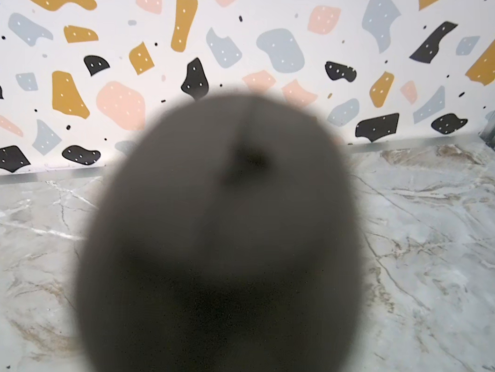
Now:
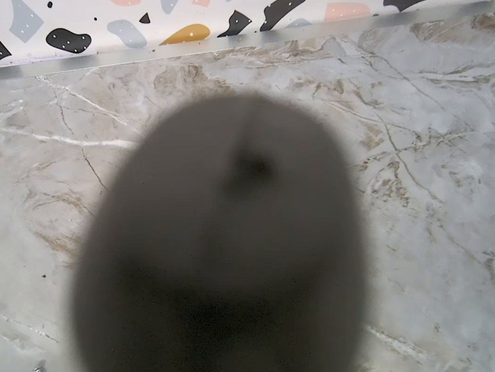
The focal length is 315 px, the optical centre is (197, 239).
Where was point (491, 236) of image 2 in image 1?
[489, 348]
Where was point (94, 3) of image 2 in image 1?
[105, 128]
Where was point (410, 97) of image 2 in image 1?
[385, 210]
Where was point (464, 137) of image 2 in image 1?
[444, 246]
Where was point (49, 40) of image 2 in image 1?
[64, 154]
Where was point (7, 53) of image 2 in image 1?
[27, 163]
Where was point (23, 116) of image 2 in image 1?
[26, 213]
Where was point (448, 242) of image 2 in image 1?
[441, 353]
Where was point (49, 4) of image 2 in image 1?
[67, 127]
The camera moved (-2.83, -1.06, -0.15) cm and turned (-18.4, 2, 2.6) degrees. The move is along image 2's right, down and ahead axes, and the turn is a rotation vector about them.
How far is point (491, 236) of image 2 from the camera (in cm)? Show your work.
Same point in image 1: (489, 348)
Lens distortion: small, but non-square pixels can throw off triangulation
Depth ≈ 26.7 cm
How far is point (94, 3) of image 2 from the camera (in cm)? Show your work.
Same point in image 1: (105, 128)
Lens distortion: small, but non-square pixels can throw off triangulation
Depth ≈ 33.8 cm
